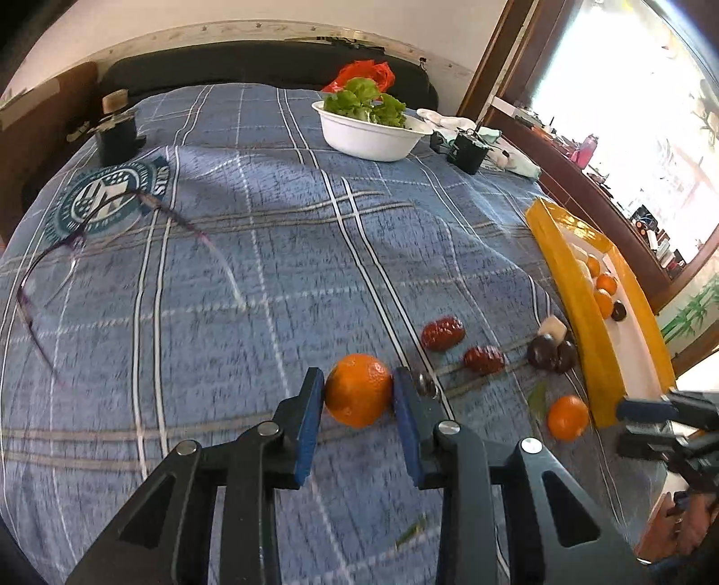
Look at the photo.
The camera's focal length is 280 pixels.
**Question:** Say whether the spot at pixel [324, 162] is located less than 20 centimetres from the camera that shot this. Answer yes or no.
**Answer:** no

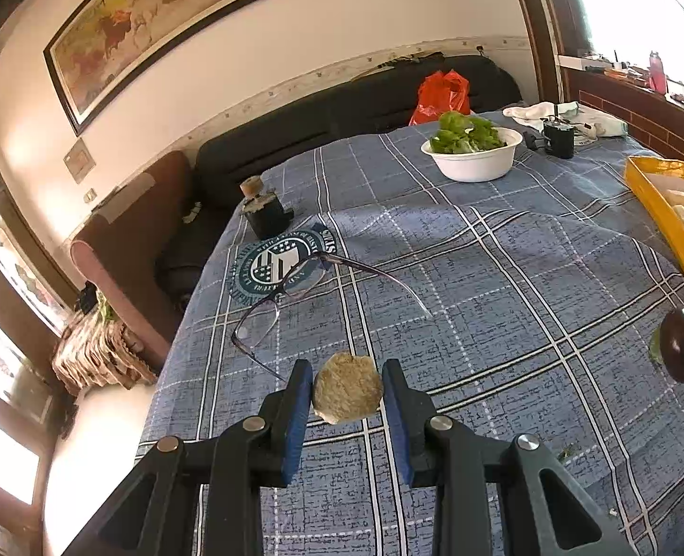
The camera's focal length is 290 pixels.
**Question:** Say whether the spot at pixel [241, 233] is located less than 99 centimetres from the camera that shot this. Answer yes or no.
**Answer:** yes

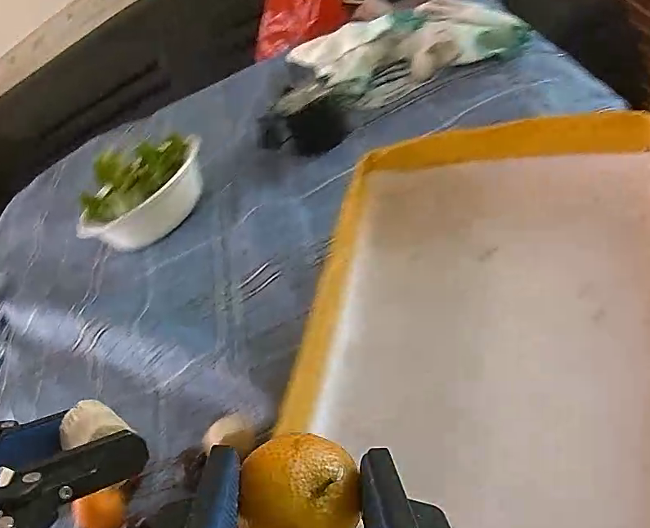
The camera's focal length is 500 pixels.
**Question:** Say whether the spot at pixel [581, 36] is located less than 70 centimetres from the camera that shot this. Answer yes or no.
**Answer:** no

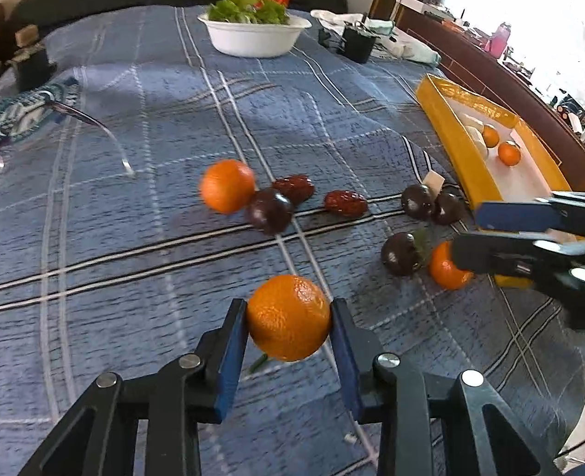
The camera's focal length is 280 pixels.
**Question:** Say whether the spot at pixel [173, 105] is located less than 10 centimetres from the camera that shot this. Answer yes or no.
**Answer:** no

